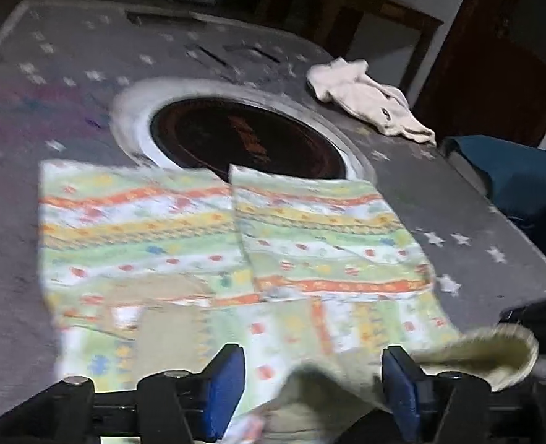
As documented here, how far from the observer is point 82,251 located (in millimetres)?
305

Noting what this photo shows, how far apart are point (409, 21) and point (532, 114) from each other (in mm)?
858

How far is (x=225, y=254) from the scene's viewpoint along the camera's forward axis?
34.8 cm

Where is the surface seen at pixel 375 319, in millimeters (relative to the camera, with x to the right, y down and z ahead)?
(72, 69, 315)

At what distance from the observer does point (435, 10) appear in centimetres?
246.0

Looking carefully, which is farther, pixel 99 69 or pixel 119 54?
pixel 119 54

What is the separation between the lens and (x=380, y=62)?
2914 millimetres

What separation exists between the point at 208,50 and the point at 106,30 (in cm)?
19.2

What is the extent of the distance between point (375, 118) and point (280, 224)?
1.183 feet

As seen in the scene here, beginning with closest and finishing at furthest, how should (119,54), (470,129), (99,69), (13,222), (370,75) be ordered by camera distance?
1. (13,222)
2. (99,69)
3. (119,54)
4. (470,129)
5. (370,75)

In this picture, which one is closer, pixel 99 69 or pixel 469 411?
pixel 469 411

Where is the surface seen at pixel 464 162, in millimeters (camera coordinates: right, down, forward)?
(591, -190, 1338)

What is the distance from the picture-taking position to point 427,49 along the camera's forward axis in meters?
2.524

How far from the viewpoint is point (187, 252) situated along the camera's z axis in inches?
13.30

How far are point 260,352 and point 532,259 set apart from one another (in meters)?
0.429

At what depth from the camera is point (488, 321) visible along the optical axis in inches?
15.16

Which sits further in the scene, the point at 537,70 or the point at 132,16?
the point at 537,70

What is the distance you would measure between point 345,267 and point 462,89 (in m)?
2.550

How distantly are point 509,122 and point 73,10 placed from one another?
226.6cm

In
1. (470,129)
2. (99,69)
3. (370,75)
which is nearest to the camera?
(99,69)

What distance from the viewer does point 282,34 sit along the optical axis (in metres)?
1.059

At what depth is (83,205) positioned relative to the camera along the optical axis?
34.4 centimetres

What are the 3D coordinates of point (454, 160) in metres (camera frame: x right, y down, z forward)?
(0.577, -0.201, 1.385)
